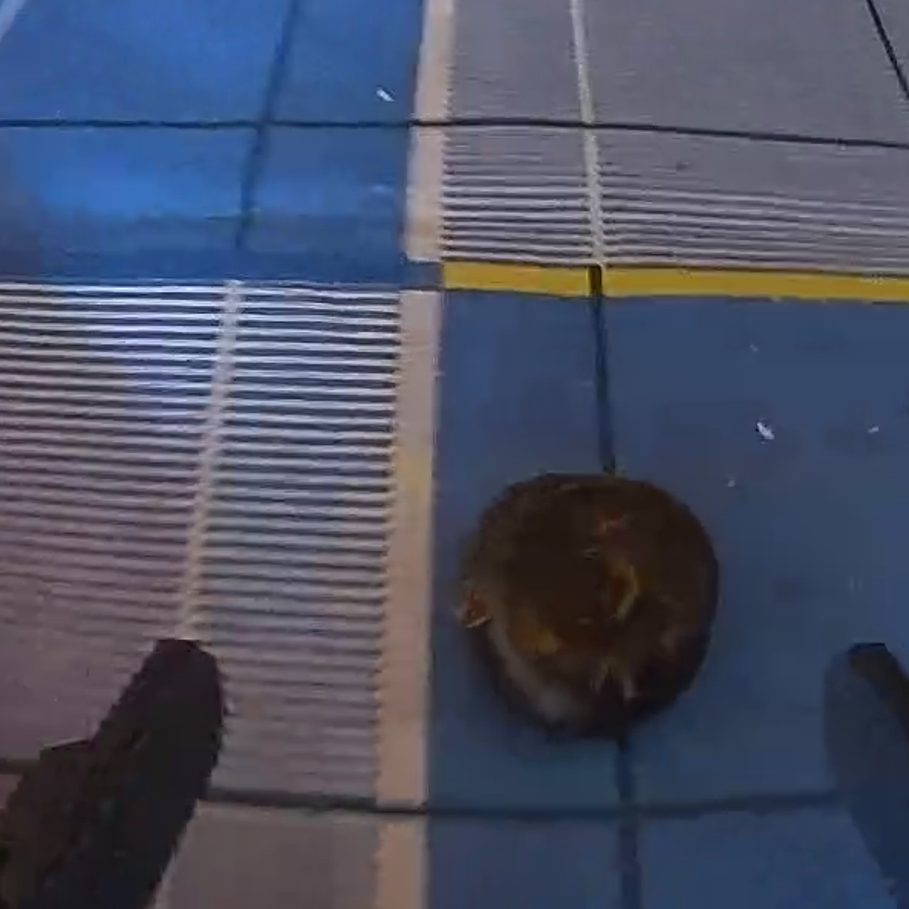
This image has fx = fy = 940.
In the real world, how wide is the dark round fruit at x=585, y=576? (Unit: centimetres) 4 cm or so.
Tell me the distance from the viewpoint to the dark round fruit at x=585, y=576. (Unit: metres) Roughly 0.15 m from the viewpoint.
